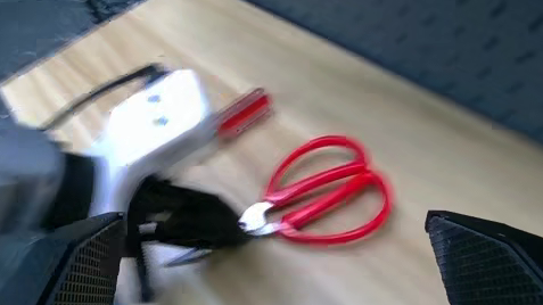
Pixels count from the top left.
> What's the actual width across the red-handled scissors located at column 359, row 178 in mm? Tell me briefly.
Edge to edge, the red-handled scissors located at column 359, row 178 spans 88 mm.
